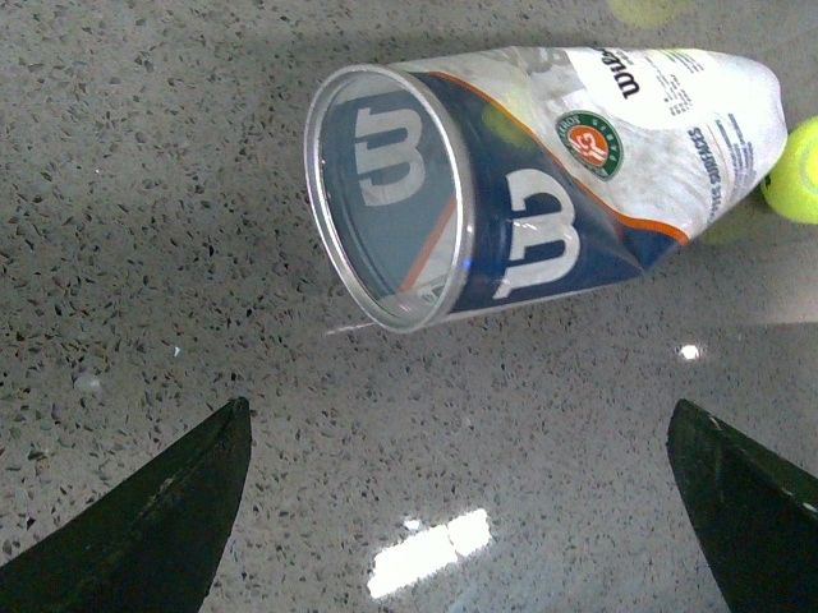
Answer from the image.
In a re-render with exponential distance fog, which would show stronger contrast, the ball at pixel (790, 184) or the can at pixel (495, 179)? the can
Suppose wrapping paper unrolled sideways across the frame reached the ball at pixel (790, 184) first and the can at pixel (495, 179) second. Which edge, left or right, did it start at? right
Suppose a depth sensor read the can at pixel (495, 179) as exactly as far away as the ball at pixel (790, 184), and the reading for the ball at pixel (790, 184) was accurate. Was the reading for the can at pixel (495, 179) too low or too high? too high
To put the ball at pixel (790, 184) on the opposite side of the can at pixel (495, 179) in the camera's view, should it be moved left or right? left
